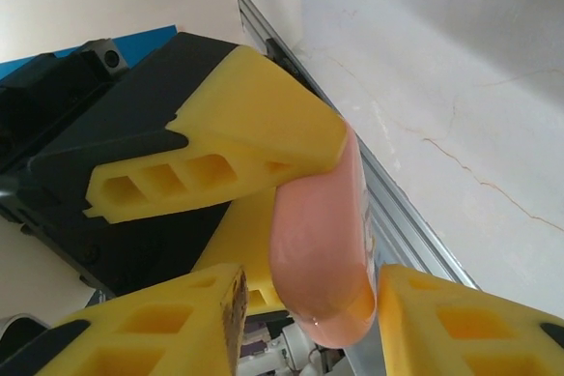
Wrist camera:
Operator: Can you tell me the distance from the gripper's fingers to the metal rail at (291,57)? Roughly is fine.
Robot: Estimated at 41 cm.
